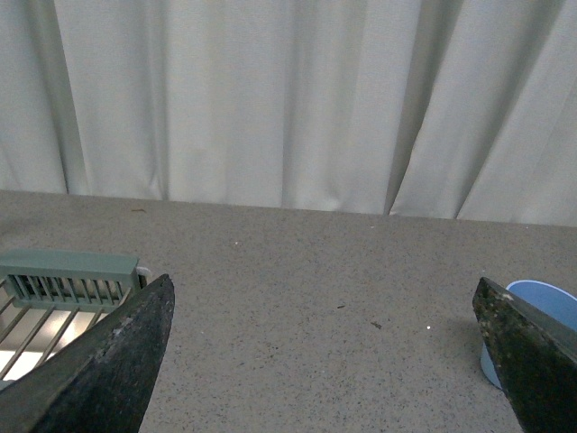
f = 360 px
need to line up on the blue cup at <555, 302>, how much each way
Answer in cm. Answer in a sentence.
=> Pointing the fingers straight at the blue cup at <555, 302> calls for a shift of 27.4 centimeters to the right and 19.2 centimeters down.
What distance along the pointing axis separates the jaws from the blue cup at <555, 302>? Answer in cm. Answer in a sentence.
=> The blue cup at <555, 302> lies ahead of the gripper tips, along the gripper axis, by 20.5 centimeters.
